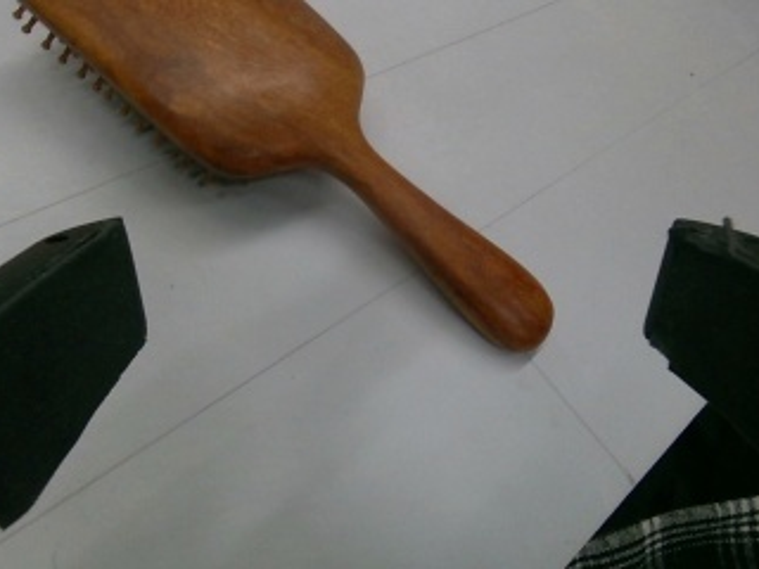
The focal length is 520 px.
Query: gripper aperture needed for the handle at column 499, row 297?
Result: My estimate is 2.2 cm.
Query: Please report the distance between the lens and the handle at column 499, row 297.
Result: Roughly 18.4 cm.
